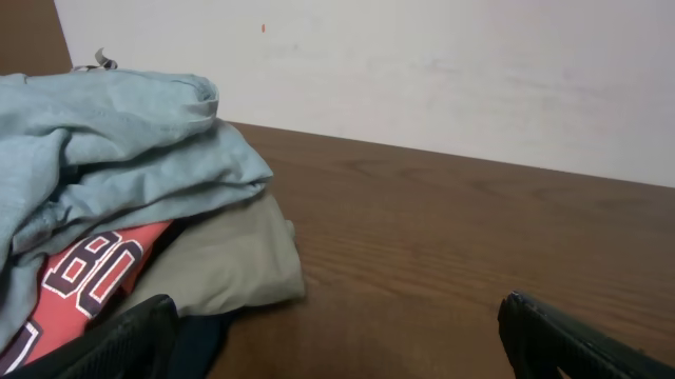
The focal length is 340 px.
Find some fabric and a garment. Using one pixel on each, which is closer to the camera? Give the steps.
Fabric: at (226, 268), depth: about 23.7 cm
Garment: at (95, 267), depth: about 18.8 cm
Depths: 18.8 < 23.7
Closer to the camera: garment
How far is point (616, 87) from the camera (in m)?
0.516
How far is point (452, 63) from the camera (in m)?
0.530
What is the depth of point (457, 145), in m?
0.592
